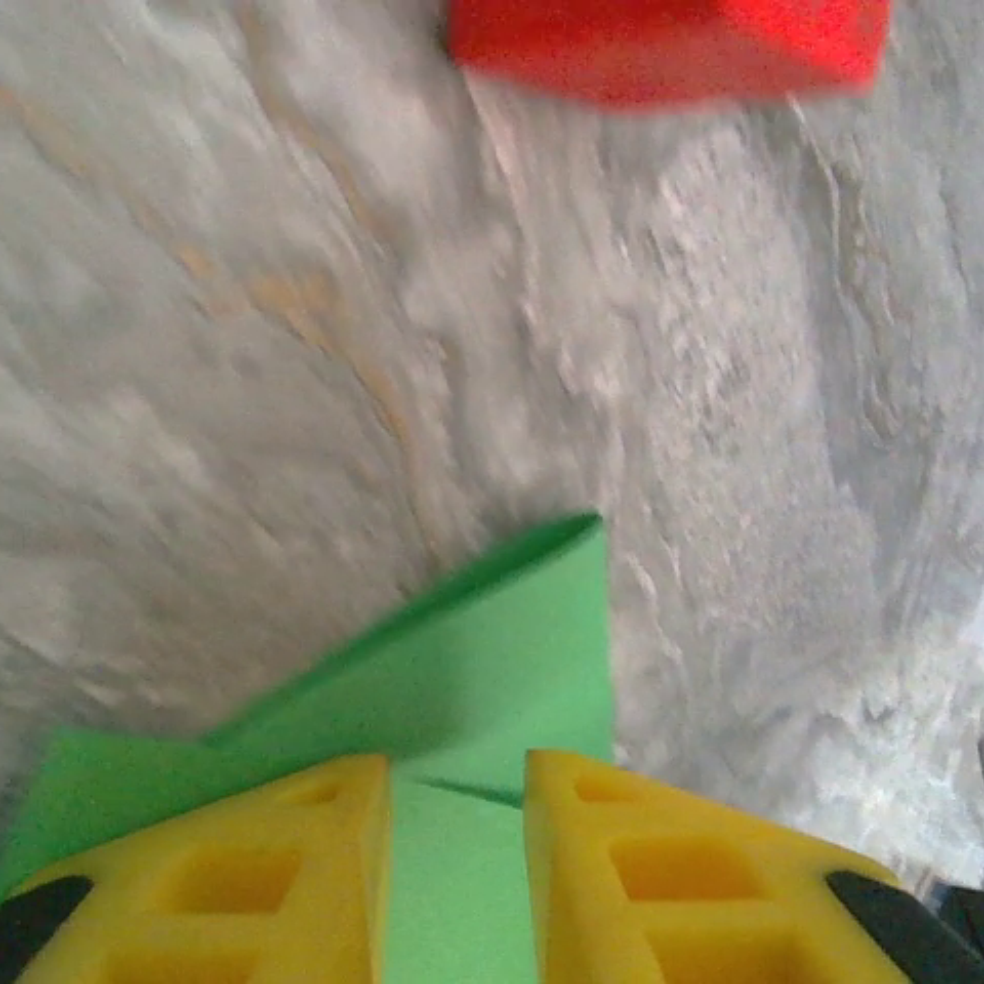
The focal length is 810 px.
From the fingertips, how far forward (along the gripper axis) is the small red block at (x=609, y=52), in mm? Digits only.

10

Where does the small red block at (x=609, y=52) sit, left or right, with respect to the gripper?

right

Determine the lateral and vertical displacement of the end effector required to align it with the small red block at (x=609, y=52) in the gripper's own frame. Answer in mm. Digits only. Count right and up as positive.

13, 76

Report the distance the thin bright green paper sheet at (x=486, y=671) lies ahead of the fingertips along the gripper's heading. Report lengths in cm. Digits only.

1.1

